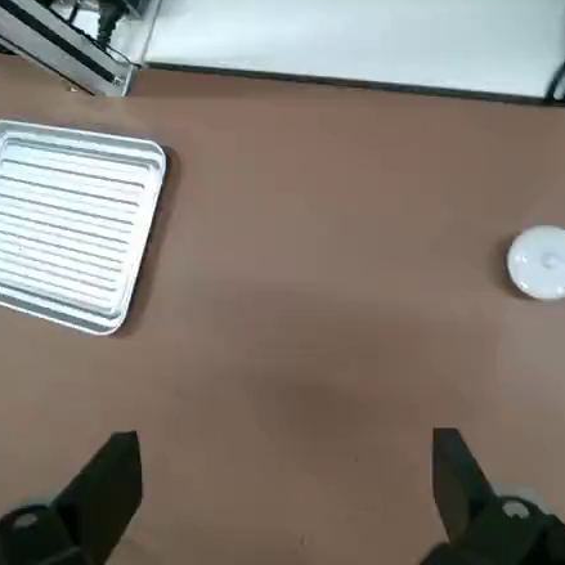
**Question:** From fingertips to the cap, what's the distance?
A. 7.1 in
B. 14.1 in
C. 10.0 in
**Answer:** C

